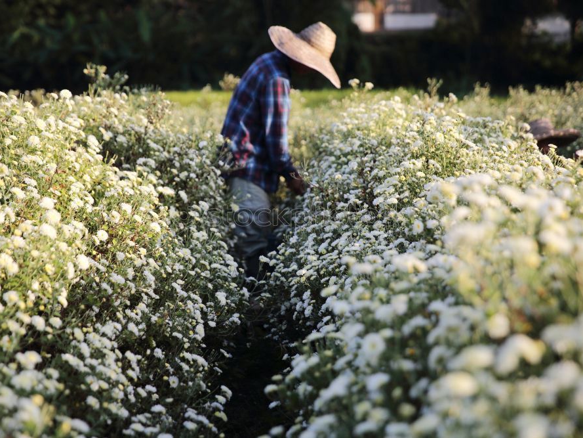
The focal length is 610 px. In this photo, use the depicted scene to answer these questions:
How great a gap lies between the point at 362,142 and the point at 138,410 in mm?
2963

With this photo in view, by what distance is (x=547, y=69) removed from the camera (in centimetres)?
1560

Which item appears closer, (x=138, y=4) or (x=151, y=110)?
(x=151, y=110)

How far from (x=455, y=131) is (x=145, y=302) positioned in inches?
103

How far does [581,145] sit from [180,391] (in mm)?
5141

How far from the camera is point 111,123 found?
5.41 meters

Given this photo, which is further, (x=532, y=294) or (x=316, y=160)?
(x=316, y=160)

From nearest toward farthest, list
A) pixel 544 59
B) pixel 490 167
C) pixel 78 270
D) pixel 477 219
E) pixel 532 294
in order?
pixel 532 294 < pixel 477 219 < pixel 78 270 < pixel 490 167 < pixel 544 59

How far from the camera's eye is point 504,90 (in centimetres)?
1549

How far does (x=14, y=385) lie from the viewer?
98.2 inches

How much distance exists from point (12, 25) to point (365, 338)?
1597 cm

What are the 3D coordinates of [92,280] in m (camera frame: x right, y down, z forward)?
(-1.19, 0.37, 3.65)

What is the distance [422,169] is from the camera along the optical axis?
4438 mm

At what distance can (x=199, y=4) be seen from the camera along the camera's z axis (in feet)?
57.5

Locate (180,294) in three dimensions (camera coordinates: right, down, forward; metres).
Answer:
(-0.73, 0.50, 4.00)

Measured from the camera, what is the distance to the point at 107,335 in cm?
335

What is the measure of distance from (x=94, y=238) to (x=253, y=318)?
5.06 feet

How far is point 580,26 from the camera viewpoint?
15.5 m

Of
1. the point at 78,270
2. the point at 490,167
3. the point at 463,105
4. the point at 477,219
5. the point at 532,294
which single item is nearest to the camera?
the point at 532,294

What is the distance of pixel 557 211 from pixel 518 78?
48.6ft

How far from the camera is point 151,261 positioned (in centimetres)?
388

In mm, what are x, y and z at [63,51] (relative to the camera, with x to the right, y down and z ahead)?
(-5402, -3958, 14372)
